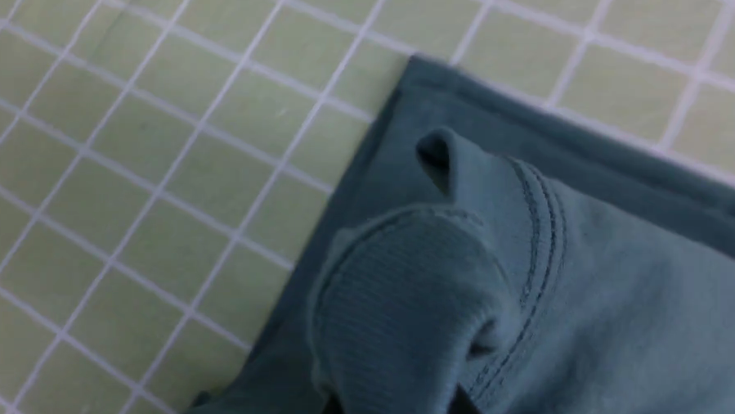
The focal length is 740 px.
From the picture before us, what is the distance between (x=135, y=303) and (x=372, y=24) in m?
0.17

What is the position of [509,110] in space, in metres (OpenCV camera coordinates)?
(0.059, -0.040, 0.309)

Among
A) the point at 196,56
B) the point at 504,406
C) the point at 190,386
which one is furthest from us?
the point at 196,56

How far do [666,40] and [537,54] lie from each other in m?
0.05

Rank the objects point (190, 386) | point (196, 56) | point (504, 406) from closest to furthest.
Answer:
point (504, 406)
point (190, 386)
point (196, 56)

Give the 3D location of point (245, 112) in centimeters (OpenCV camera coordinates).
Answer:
(-5.9, -4.6, 36.1)

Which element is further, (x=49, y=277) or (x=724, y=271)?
(x=49, y=277)

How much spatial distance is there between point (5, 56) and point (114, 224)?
0.14 meters

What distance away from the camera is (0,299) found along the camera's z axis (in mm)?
359

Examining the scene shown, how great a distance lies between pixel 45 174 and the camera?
1.245 feet

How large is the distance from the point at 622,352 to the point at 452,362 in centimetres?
15.7

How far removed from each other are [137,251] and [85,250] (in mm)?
28

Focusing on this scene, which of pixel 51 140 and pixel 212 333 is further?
pixel 51 140

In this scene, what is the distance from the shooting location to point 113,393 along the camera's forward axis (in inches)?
12.77

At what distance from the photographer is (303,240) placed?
1.070 ft

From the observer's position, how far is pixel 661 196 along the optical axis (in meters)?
0.27

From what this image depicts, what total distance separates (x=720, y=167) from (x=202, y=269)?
0.720 ft

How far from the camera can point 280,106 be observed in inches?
14.03

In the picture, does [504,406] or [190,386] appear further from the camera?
[190,386]

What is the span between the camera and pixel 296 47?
367 millimetres

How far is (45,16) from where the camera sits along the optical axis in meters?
0.42

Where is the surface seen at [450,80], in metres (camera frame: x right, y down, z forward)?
(0.036, -0.055, 0.324)

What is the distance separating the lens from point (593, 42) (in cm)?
32.0
